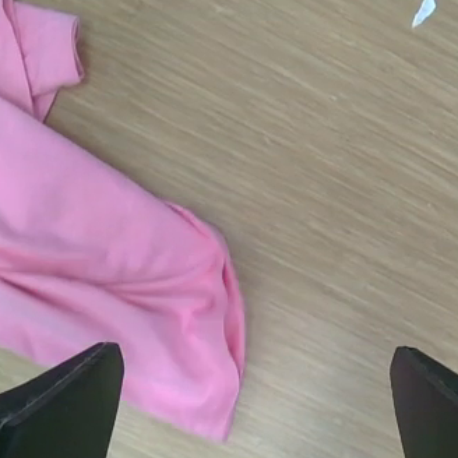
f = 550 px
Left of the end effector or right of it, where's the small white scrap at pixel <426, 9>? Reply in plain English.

From what I can see, right.

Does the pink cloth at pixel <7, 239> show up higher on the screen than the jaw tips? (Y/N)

Y.

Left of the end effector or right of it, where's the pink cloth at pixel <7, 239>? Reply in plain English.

From what I can see, left.

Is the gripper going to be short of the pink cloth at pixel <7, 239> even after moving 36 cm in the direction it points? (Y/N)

N

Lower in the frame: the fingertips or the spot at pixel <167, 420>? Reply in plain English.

In the frame, the spot at pixel <167, 420> appears lower than the fingertips.

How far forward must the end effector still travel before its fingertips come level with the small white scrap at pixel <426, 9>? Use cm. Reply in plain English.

Estimated 32.9 cm.

